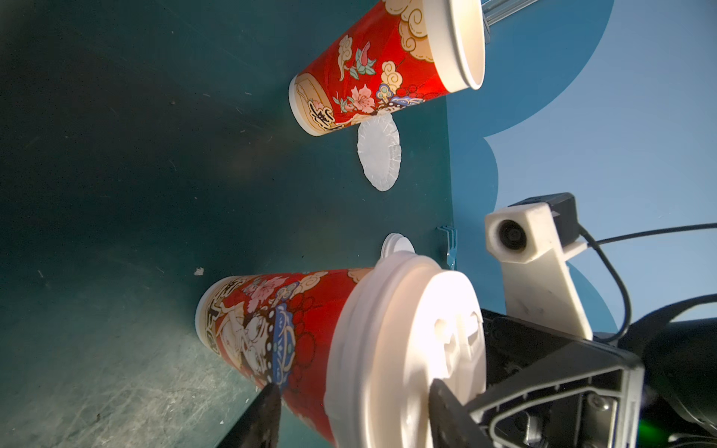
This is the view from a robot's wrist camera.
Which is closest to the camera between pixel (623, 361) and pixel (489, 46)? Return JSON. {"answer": "pixel (623, 361)"}
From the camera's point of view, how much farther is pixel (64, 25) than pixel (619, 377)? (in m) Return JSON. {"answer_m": 0.026}
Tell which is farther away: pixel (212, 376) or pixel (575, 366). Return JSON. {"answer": "pixel (212, 376)"}
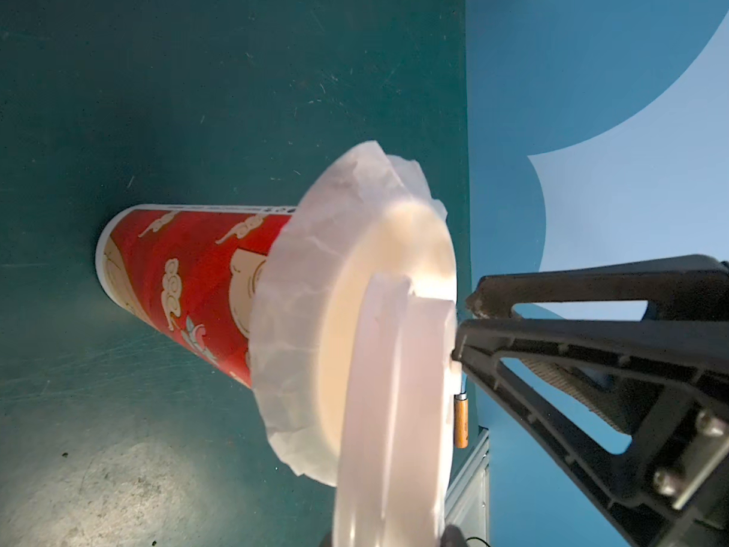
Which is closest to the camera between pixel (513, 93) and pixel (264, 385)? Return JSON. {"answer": "pixel (264, 385)"}
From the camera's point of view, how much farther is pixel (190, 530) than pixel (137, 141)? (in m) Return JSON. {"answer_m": 0.038}
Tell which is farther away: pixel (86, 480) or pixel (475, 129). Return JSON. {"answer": "pixel (475, 129)"}
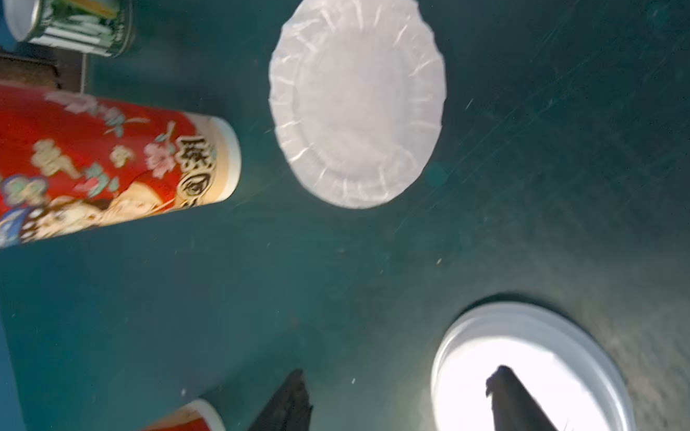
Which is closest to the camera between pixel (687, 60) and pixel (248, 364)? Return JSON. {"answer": "pixel (687, 60)"}
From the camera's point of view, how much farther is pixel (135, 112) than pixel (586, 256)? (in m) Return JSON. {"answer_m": 0.081}
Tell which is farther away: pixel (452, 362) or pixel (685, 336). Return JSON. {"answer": "pixel (452, 362)"}
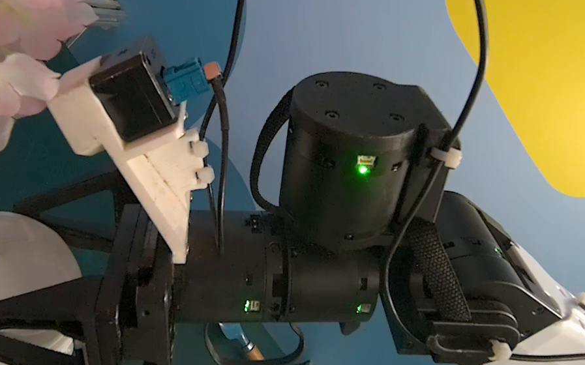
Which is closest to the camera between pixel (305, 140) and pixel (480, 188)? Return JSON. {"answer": "pixel (305, 140)"}
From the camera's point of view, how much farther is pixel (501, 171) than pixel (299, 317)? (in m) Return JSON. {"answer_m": 0.422}
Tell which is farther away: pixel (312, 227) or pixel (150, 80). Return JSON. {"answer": "pixel (312, 227)"}
